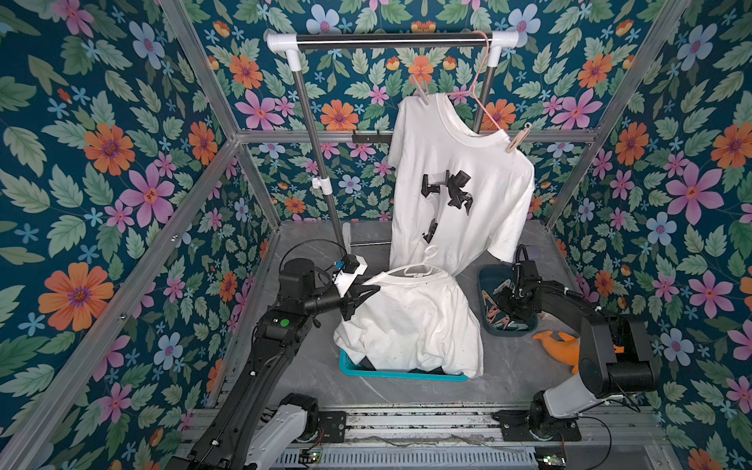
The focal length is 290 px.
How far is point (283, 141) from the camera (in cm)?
97.3
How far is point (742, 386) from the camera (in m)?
0.58
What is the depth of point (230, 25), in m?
0.72
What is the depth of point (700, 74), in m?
0.66
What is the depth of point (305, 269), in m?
0.55
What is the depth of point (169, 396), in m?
0.71
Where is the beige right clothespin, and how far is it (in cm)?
(521, 138), 59.1 cm
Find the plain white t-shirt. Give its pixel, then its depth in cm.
(418, 317), 75.5 cm
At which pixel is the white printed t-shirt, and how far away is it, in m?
(460, 190), 0.768 m
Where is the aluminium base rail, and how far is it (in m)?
(418, 436), 0.741 m
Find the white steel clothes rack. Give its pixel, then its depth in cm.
(293, 44), 52.6 cm
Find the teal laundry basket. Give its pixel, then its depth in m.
(364, 370), 0.807 m
